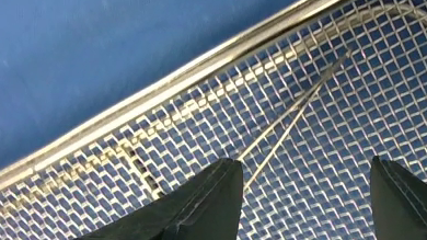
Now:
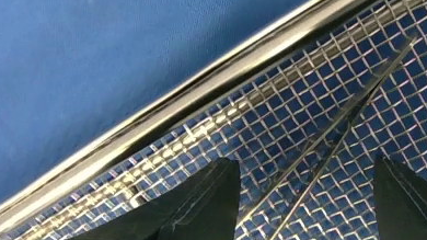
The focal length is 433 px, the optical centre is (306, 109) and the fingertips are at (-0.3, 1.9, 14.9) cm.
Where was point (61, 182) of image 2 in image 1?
[73, 142]
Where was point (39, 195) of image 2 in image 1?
[55, 152]
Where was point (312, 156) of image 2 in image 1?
[272, 137]
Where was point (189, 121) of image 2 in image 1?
[177, 101]
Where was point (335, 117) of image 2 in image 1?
[290, 107]
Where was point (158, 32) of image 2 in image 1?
[156, 31]
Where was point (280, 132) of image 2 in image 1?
[247, 115]
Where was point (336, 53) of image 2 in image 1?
[292, 56]
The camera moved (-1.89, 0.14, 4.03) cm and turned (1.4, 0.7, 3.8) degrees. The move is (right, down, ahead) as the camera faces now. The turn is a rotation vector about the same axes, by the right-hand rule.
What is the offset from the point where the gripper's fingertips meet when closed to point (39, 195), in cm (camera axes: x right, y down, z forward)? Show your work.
In image 1: (55, 152)
Lens distortion: small
With the camera's turn undone = (55, 152) rotated by (-1.4, -0.7, -3.8) degrees = (51, 180)
Shift in y = 180 − 195 = -15 px
Pixels from centre = 180 − 109 = 71 px
Depth = (focal length × move down − pixels from centre × move ahead) ÷ shift = (433 × 0.14 − 71 × 4.03) ÷ (-15) = (60.62 − 286.13) ÷ (-15) = -225.51 ÷ (-15) = 15.0 cm
Right of the camera ≈ -9.4 cm
Down from the camera ≈ 3.0 cm
From the fingertips = (right, down, depth) − fingertips = (-9.4, 3.0, 15.0) − (-0.3, 1.9, 14.9) = (-9.1, 1.1, 0.1) cm
Would closing now pinch that exact spot? no
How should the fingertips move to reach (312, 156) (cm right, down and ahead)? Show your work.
In image 1: (272, 137)
Lens distortion: small
With the camera's turn undone = (272, 137) rotated by (-1.4, -0.7, -3.8) degrees = (269, 150)
Shift in x = 269 − 312 = -43 px
Pixels from centre = 269 − 306 = -37 px
Depth = (focal length × move right − pixels from centre × move ahead) ÷ shift = (433 × (-1.89) − (-37) × 4.03) ÷ (-43) = (-818.37 − (-149.11)) ÷ (-43) = -669.26 ÷ (-43) = 15.6 cm
Right of the camera = (x − centre x) × depth ÷ focal length = (312 − 306) × 15.6 ÷ 433 = 0.2 cm
Down from the camera = (y − centre y) × depth ÷ focal length = (156 − 109) × 15.6 ÷ 433 = 1.7 cm
From the fingertips = (right, down, depth) − fingertips = (0.2, 1.7, 15.6) − (-0.3, 1.9, 14.9) = (0.5, -0.2, 0.7) cm
Would closing now pinch that exact spot? maybe
